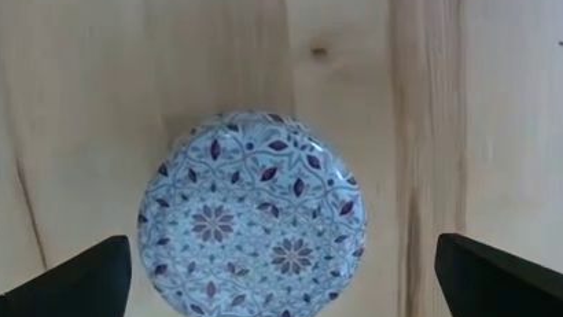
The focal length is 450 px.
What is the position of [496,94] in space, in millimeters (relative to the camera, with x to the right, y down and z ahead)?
(76, -23, 165)

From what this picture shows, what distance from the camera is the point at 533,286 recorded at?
0.264ft

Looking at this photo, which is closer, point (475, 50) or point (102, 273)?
point (102, 273)

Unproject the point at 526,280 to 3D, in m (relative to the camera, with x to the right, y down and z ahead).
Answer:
(0.045, 0.022, 0.083)

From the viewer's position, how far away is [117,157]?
15.5 cm

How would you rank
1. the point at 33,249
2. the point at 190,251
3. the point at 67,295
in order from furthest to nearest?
1. the point at 33,249
2. the point at 190,251
3. the point at 67,295

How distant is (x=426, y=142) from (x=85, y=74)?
0.396 ft

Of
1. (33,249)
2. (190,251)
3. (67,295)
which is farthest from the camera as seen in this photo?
(33,249)

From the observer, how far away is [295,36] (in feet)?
0.497

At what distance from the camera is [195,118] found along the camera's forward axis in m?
0.154

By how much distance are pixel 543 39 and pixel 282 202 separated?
0.364 feet

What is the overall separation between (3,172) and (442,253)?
5.66 inches

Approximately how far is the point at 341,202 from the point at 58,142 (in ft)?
0.323

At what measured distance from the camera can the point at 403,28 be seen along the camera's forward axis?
155 mm

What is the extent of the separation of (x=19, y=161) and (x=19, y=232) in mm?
27

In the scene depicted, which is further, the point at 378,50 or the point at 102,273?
the point at 378,50

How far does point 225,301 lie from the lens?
0.128 metres

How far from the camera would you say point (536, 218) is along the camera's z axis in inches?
7.08

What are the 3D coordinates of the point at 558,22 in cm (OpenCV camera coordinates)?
(9.4, -4.6, 16.1)

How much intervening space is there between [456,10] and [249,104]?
7.6cm

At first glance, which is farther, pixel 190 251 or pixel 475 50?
pixel 475 50

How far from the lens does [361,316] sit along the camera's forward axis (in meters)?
0.183

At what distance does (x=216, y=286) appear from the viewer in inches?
4.99
